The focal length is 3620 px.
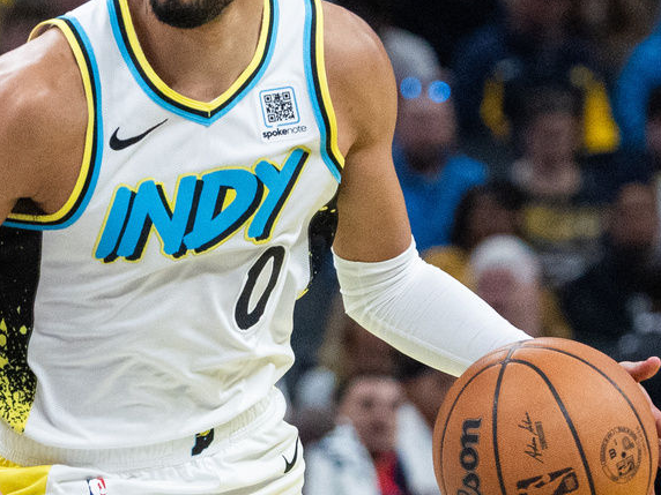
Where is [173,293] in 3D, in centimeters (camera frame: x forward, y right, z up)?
(719, -31, -9)

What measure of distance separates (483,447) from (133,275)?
958mm

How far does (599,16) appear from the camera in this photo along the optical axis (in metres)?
20.9

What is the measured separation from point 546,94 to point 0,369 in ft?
36.7

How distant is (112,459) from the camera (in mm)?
7173

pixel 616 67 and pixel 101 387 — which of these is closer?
pixel 101 387

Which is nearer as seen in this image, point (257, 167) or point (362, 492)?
point (257, 167)

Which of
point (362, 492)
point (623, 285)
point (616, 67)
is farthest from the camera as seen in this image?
point (616, 67)

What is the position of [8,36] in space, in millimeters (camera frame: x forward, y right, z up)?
(18187, -1620, 1064)

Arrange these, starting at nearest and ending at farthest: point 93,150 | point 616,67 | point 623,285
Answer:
point 93,150 → point 623,285 → point 616,67

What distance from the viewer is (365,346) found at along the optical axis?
14.8 m

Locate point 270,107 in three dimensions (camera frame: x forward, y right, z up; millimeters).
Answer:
(7402, -122, 286)

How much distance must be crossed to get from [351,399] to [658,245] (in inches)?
132

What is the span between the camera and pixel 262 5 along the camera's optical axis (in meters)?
7.58

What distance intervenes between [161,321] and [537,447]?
90 cm

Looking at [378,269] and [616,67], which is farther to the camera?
[616,67]

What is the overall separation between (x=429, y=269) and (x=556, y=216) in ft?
32.6

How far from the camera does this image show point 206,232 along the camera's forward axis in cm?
718

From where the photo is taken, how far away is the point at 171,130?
7158 mm

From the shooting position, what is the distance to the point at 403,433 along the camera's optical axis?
581 inches

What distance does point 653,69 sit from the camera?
19779mm

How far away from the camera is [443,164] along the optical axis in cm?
1847

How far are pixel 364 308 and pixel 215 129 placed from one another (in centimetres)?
118
